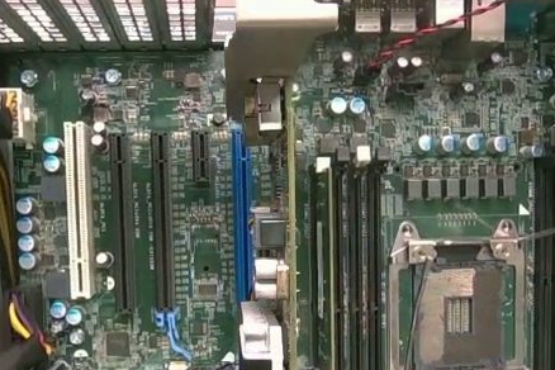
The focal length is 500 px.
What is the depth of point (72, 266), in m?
0.241
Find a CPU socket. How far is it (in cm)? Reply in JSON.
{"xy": [456, 292], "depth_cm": 26.8}
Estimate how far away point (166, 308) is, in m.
0.251
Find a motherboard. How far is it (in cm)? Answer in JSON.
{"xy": [436, 156], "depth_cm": 26.5}
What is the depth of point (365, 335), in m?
0.266
